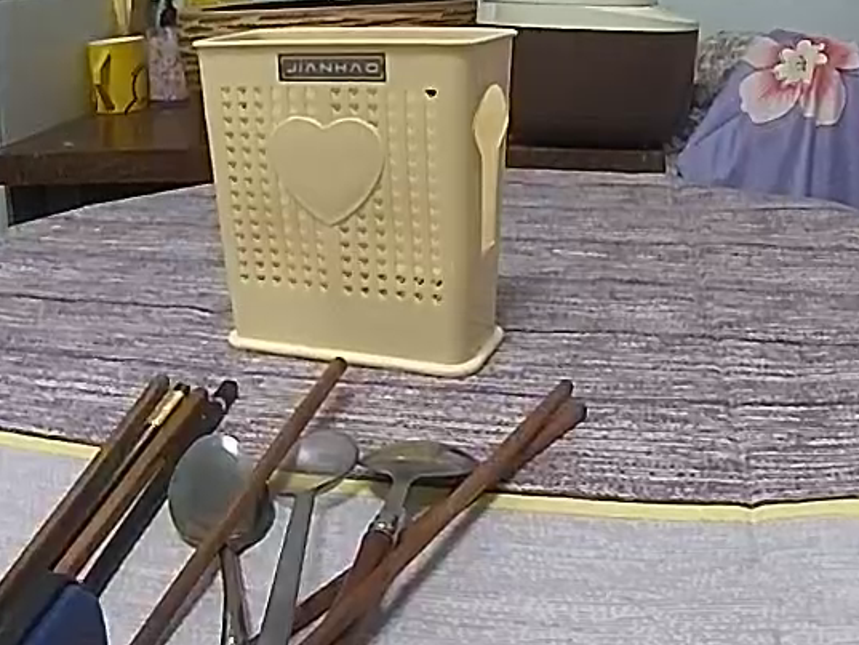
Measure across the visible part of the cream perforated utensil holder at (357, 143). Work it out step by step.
Real size ≈ 15.8 cm
Edges: (353, 361), (356, 28)
Size in the image = √((356 - 353)² + (361 - 28)²) = 333 px
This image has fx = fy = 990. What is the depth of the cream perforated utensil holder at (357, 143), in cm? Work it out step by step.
Distance = focal length × real size / size in the image = 990 × 15.8 / 333 = 47.0 cm
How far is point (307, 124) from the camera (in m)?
0.432
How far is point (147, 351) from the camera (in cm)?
48.0
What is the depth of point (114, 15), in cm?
137.8
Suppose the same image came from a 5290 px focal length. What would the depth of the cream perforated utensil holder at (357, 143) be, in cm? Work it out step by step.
Distance = focal length × real size / size in the image = 5290 × 15.8 / 333 = 251.0 cm
